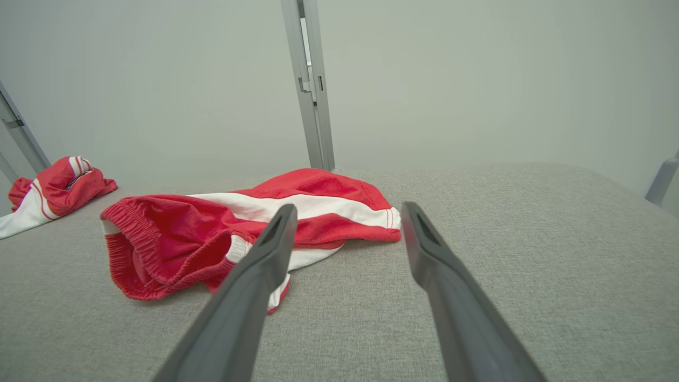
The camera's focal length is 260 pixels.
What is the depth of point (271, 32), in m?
0.638
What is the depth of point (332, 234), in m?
0.266
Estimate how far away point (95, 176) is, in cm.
48.1
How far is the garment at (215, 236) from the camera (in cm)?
26.0
